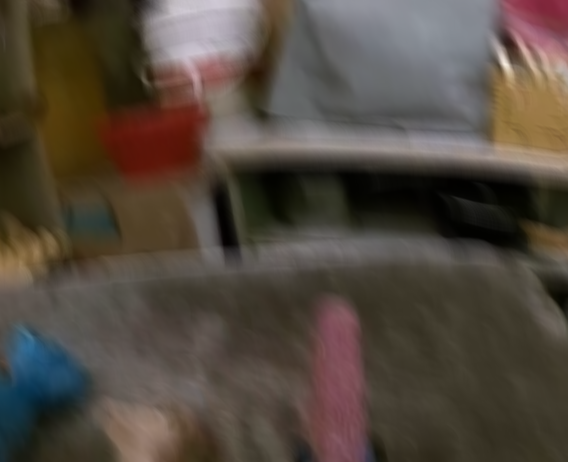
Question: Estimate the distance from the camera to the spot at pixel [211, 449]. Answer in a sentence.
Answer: The camera is 9.7 inches from the spot at pixel [211, 449].

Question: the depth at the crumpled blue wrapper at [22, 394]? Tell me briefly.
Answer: Looks like 10.1 inches.

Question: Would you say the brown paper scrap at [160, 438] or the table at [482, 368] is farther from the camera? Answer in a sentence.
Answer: The table is the more distant one.

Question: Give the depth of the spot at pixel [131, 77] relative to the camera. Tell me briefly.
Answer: Depth: 42.2 inches.

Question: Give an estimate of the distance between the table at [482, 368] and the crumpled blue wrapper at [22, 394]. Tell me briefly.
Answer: Just about 12.4 inches.

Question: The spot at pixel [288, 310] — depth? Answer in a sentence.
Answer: It's about 15.0 inches away.

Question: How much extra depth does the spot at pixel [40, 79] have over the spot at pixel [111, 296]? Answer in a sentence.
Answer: The spot at pixel [40, 79] is 14.3 inches farther back.

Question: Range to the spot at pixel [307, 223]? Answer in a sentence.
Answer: The depth is 36.2 inches.

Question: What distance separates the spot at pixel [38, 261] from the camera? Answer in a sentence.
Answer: The camera is 31.0 inches from the spot at pixel [38, 261].

